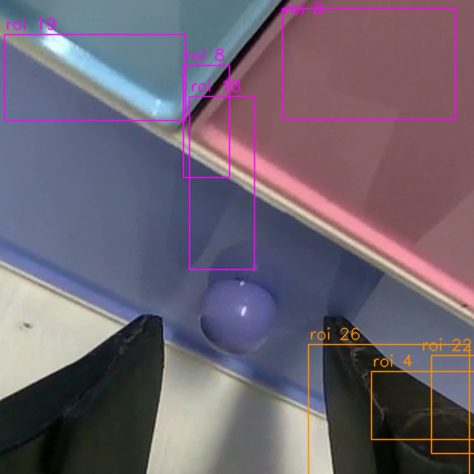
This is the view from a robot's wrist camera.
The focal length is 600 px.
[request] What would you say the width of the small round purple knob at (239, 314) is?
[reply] About 0.7in across.
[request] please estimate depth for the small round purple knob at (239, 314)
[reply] Estimated at 5.4in.
